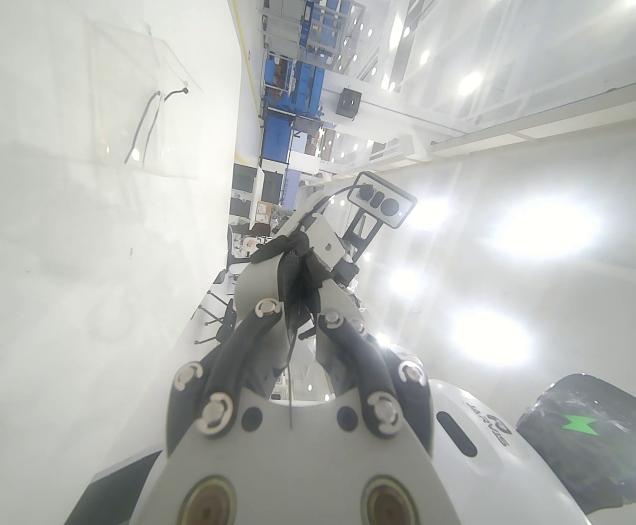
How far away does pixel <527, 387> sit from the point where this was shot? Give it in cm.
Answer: 308.3 centimeters, roughly.
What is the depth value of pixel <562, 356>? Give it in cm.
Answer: Depth: 285.9 centimeters.
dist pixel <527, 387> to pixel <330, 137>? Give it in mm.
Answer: It comes to 6636 millimeters.
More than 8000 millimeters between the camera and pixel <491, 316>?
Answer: Nope
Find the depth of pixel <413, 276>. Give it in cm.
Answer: Its depth is about 485.6 centimeters.
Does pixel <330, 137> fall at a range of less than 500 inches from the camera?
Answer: Yep
